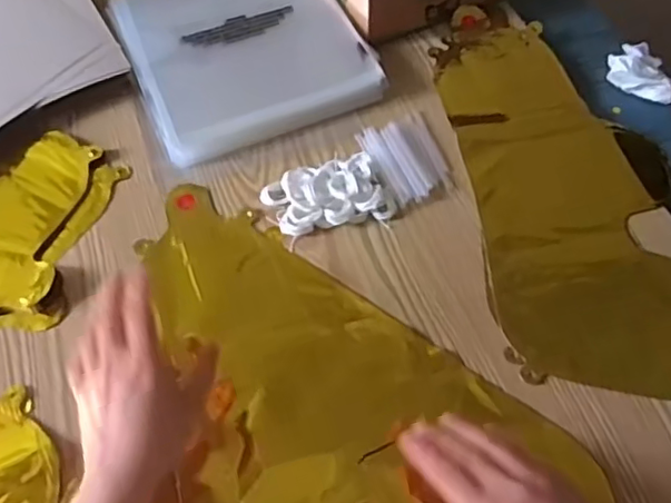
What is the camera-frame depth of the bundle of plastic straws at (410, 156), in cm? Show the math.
Edge pixels: (387, 123), (428, 200)
Actual size across the line of sight ≈ 7.8 cm
Size in pixels = √((428 - 387)² + (200 - 123)²) = 87 px
Focal length ≈ 660 px
Distance = focal length · actual size / size in pixels = 660 · 7.8 / 87 = 59.2 cm
